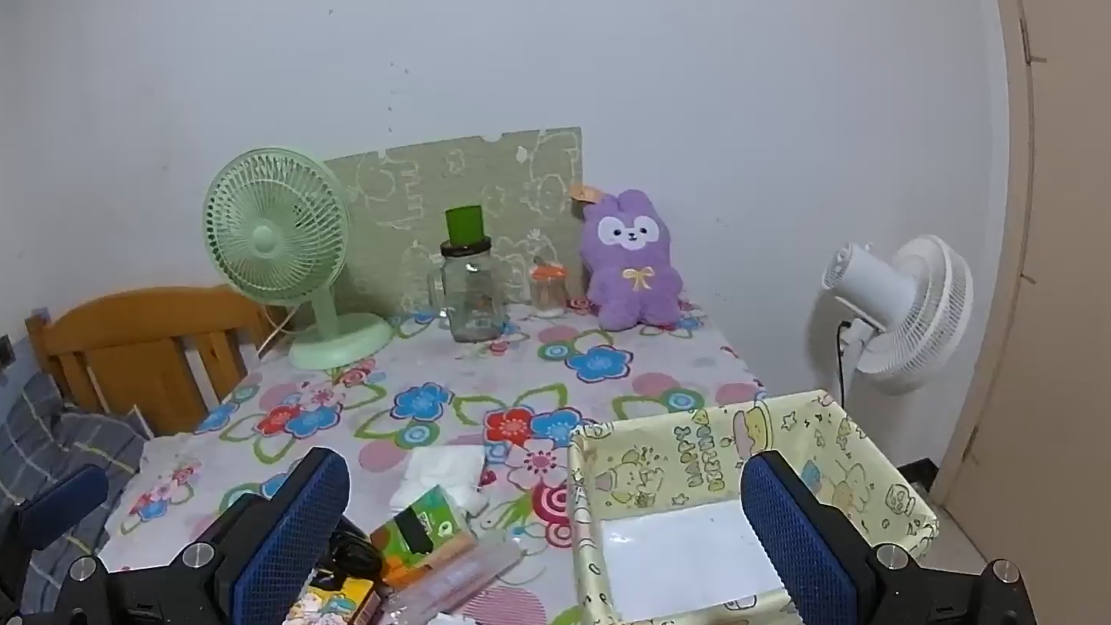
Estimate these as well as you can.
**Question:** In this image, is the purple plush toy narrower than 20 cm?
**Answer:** yep

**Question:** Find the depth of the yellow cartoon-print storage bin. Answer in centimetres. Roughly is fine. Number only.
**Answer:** 31

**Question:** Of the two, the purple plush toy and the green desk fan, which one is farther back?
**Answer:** purple plush toy

